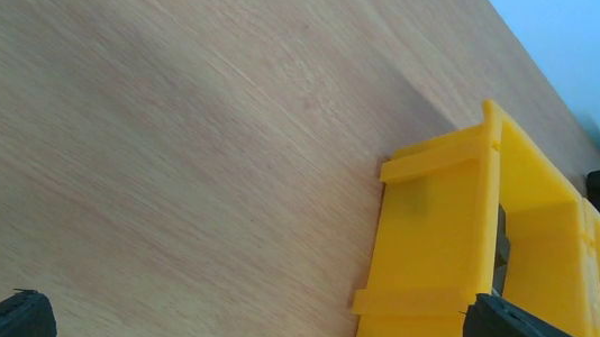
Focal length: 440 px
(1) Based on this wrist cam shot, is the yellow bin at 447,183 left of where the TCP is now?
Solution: No
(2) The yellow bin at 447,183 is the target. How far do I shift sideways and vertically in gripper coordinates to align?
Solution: 10.5 centimeters to the right, 4.6 centimeters down
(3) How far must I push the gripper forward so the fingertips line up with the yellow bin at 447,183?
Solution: 14.8 centimeters
